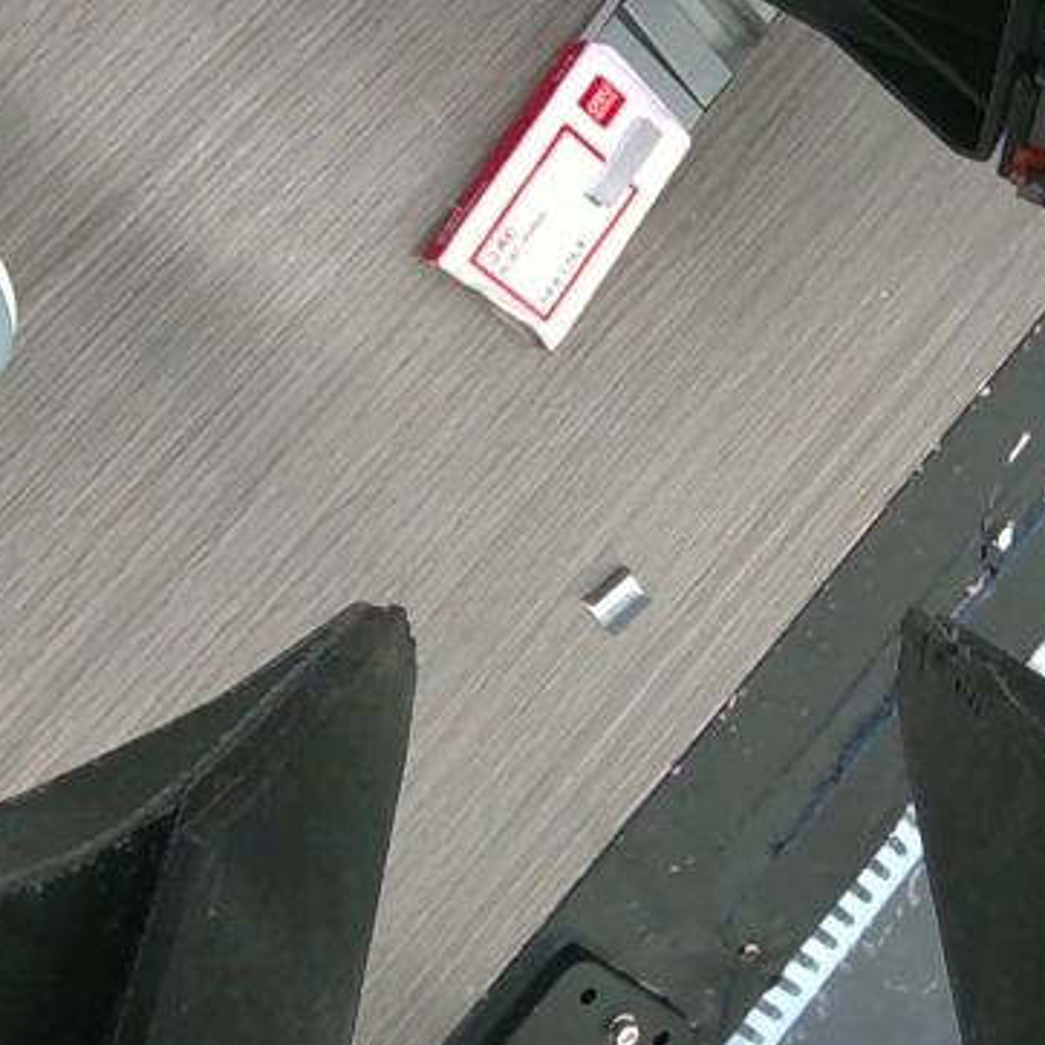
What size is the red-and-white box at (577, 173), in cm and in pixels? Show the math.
Real size ≈ 6.7 cm
Opposite edges: (491, 298), (640, 82)
Apparent size = √((640 − 491)² + (298 − 82)²) = 262 px
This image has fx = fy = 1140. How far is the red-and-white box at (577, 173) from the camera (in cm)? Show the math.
Depth = focal length × real size / apparent size = 1140 × 6.7 / 262 = 29.2 cm
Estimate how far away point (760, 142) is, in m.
0.32
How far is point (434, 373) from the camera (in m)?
0.29
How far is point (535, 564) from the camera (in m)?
0.32
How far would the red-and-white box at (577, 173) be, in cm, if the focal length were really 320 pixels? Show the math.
Depth = focal length × real size / apparent size = 320 × 6.7 / 262 = 8.2 cm
